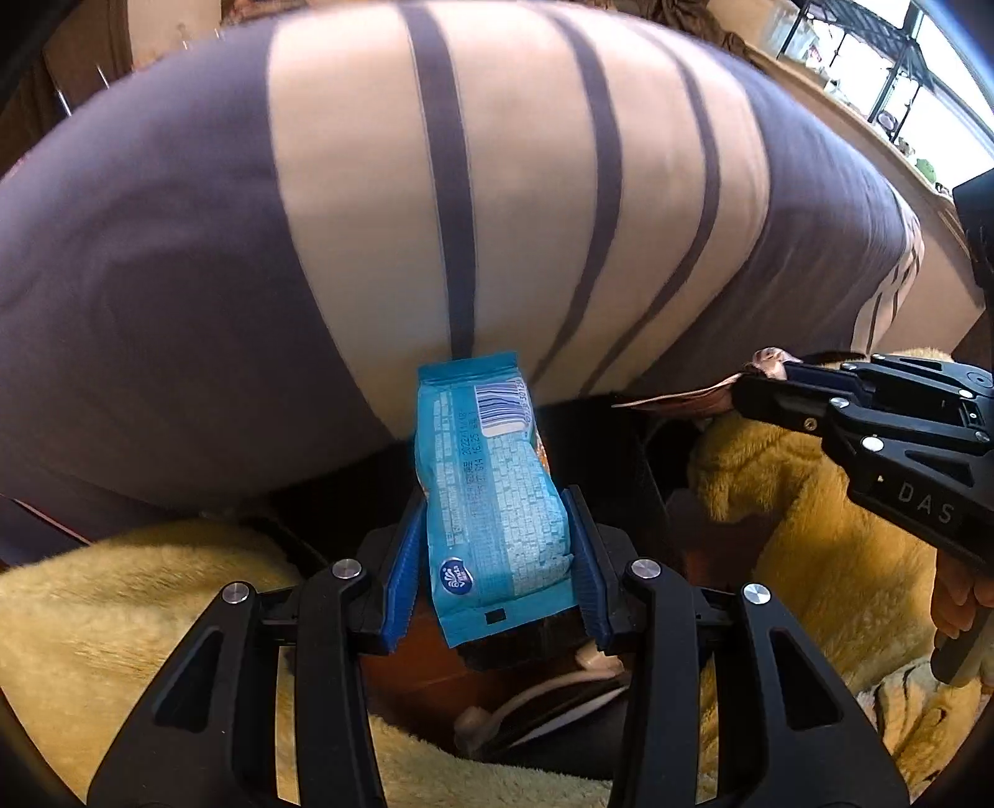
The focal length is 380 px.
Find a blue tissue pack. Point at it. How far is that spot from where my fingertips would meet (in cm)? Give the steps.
Where the fingertips would meet: at (497, 501), depth ≈ 13.1 cm
Blue tissue pack: at (498, 528), depth ≈ 9.7 cm
Ahead = object depth − fingertip depth = 9.7 − 13.1 = -3.4 cm
Right of the fingertips ≈ 0.0 cm
Down from the fingertips ≈ -0.1 cm
Distance = √(ahead² + right² + down²) = √((-3.4)² + 0.0² + (-0.1)²) = 3.4 cm
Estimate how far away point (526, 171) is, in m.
0.099
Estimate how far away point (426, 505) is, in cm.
10.5
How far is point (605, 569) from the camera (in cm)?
7.7
